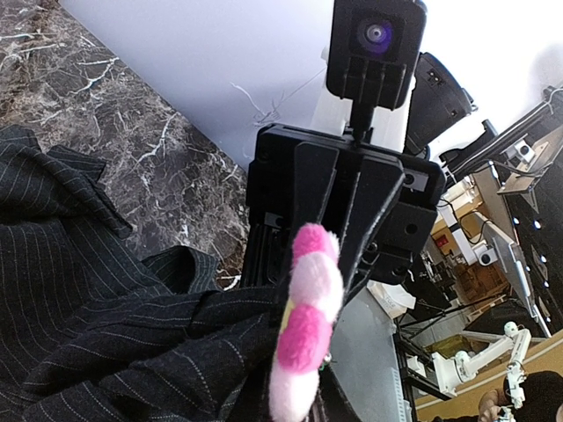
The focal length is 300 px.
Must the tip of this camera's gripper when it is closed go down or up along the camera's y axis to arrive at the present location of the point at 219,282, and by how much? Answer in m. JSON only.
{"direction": "down", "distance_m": 0.048}

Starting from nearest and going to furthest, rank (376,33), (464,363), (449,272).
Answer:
(376,33)
(464,363)
(449,272)

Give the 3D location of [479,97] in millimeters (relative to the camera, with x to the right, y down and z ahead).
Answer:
(470, -261, 555)

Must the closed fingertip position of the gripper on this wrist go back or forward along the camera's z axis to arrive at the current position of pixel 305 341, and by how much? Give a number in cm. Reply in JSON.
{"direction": "back", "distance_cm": 3.6}

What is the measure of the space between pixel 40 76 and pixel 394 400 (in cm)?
93.7

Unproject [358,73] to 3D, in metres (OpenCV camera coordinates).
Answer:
(0.033, -0.056, 0.112)

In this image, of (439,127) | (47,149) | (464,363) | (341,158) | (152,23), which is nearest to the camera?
(341,158)

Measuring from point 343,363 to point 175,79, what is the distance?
26.02 inches

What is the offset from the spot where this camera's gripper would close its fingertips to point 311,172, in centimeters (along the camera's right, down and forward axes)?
(1.2, -6.9, 2.9)

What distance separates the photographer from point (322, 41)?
1.711ft

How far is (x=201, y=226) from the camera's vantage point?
1.462 ft

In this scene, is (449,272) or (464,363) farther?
(449,272)

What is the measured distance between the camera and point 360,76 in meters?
0.113

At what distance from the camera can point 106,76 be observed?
43.7 cm

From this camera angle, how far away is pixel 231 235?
491 mm

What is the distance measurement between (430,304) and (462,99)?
375.2 centimetres

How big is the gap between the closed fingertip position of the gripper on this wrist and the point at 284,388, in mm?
40

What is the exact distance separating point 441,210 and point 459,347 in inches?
118.93

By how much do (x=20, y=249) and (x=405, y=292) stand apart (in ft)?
2.890

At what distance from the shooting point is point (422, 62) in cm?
17.1

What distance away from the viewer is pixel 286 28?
510 millimetres

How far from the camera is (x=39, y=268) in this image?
16.2 cm

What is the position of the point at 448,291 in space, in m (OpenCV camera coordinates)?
(2.431, 1.154, 3.702)

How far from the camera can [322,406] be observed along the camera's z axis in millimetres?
63

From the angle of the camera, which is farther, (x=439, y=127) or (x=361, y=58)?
(x=439, y=127)

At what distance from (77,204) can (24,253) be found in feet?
0.304

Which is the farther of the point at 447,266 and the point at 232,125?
the point at 447,266
